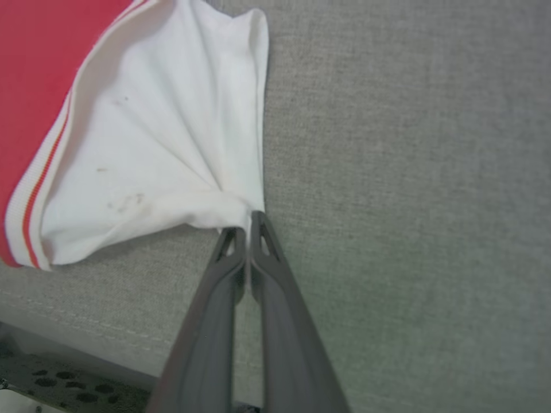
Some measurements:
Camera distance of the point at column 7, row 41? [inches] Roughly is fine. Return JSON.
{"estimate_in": 6}
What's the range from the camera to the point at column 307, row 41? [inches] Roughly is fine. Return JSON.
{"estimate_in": 5}
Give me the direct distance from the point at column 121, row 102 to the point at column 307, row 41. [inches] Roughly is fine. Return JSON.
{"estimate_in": 4}
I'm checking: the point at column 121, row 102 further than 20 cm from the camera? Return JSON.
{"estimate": false}
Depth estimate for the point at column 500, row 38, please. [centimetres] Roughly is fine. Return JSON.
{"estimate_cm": 13}
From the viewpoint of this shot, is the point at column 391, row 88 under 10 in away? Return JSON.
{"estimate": true}
